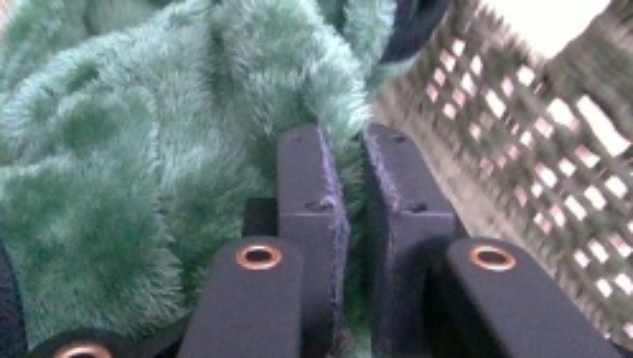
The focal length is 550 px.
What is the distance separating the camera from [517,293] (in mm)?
67

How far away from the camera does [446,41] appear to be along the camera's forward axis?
18.6 centimetres

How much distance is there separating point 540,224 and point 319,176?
138 mm

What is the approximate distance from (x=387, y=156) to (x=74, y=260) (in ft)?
0.223

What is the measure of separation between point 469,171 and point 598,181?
5.6cm

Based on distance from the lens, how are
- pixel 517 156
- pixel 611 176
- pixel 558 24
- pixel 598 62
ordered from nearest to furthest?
pixel 598 62
pixel 611 176
pixel 517 156
pixel 558 24

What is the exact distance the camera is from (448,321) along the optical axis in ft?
0.243

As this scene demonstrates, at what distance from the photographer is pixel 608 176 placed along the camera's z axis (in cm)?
16.0

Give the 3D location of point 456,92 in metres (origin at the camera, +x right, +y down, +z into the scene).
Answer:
(0.050, -0.031, 0.199)

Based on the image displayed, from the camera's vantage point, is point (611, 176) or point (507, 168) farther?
point (507, 168)

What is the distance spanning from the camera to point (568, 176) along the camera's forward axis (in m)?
0.175

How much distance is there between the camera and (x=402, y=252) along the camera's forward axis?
0.266 feet

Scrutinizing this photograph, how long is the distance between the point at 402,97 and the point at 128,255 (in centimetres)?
14.0

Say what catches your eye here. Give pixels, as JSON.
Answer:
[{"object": "green fleece cloth", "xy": [174, 85]}]

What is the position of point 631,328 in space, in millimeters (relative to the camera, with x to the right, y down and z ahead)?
(105, 50, 192)

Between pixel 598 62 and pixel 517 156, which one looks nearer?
pixel 598 62

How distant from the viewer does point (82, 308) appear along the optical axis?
112 millimetres

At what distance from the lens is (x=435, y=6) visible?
14.8 cm
